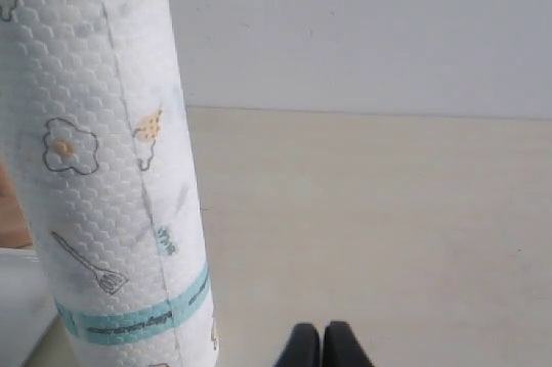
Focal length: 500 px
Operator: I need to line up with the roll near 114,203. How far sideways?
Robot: 9.0 cm left.
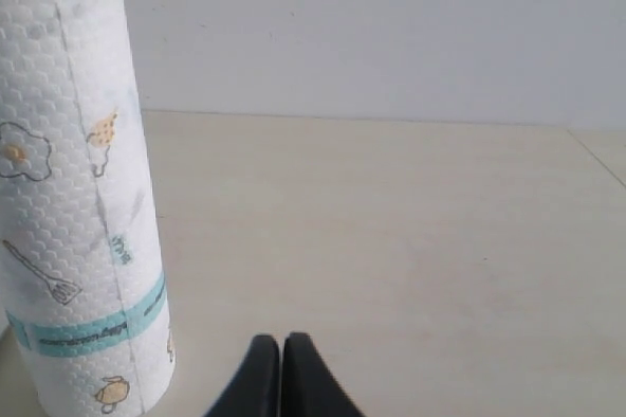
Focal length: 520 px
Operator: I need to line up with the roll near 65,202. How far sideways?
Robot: 9.0 cm left.
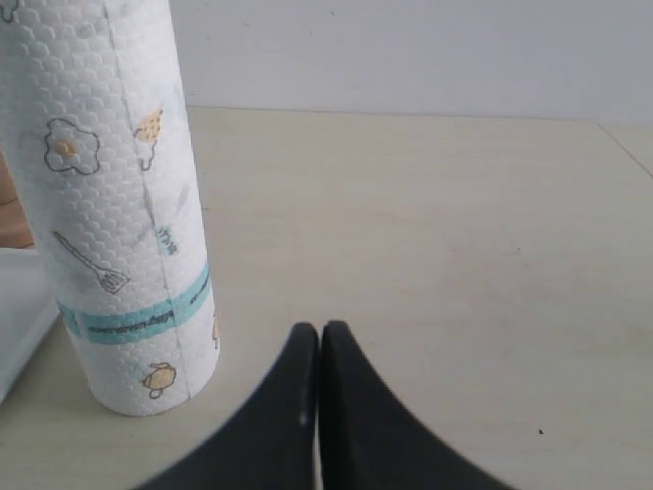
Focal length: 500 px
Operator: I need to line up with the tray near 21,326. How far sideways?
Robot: 20.5 cm left.
